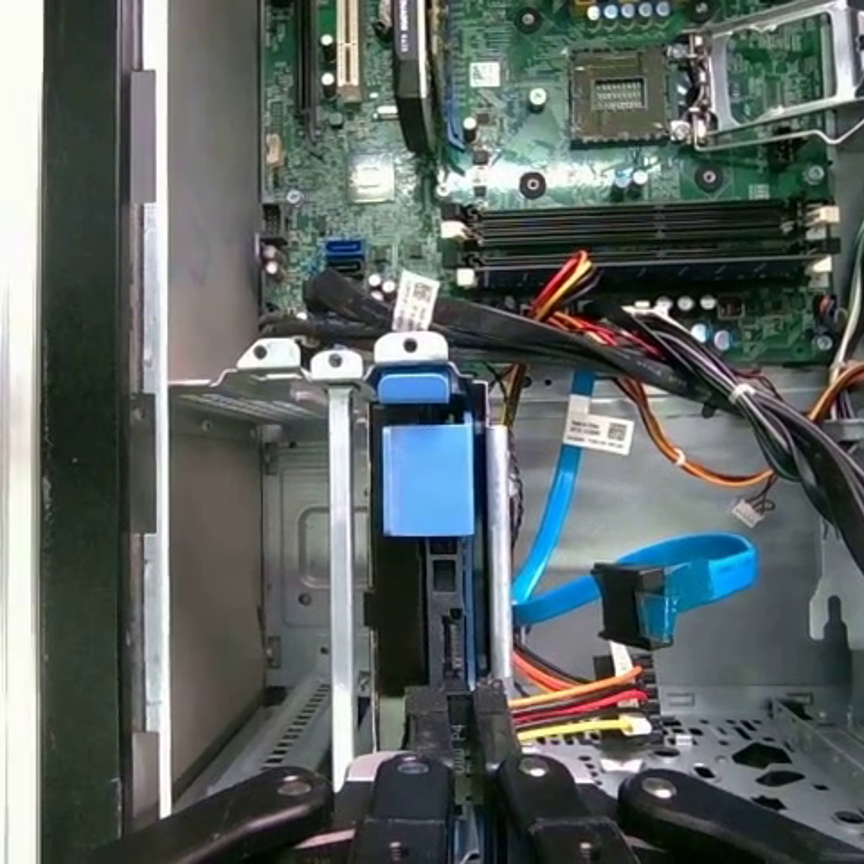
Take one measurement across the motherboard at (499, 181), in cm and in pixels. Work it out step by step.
Physical size ≈ 24.3 cm
Opposite edges: (263, 181), (828, 181)
Apparent size = 828 − 263 = 565 px
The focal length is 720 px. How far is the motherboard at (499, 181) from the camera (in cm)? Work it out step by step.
Distance from the camera = focal length × physical size ÷ apparent size = 720 × 24.3 ÷ 565 = 31.0 cm
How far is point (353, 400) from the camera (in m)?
0.18
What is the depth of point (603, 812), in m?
0.10
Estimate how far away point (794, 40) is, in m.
0.30
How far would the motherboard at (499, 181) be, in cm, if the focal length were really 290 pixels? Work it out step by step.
Distance from the camera = focal length × physical size ÷ apparent size = 290 × 24.3 ÷ 565 = 12.5 cm
